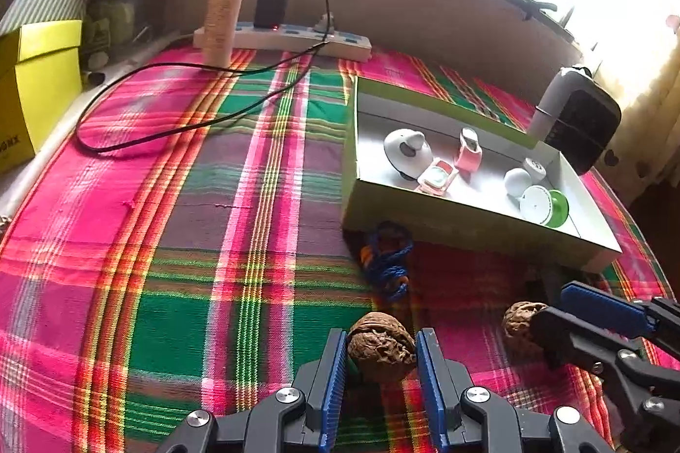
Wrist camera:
1. closer one? the white round gadget at x=406, y=148 / the plaid cloth
A) the plaid cloth
B) the white round gadget
A)
2. How wide should I open the fingers to get around the walnut at x=382, y=348?
A) 2.3 cm
B) 3.5 cm
A)
3. What's the length of the vector from the white round gadget at x=406, y=148 to the plaid cloth at x=165, y=278?
A) 27.1 cm
B) 71.0 cm
C) 16.7 cm
D) 43.8 cm
C)
4. Which is closer to where the photo was taken from, the white ball at x=518, y=179 or the walnut at x=382, y=348?
A) the white ball
B) the walnut
B)
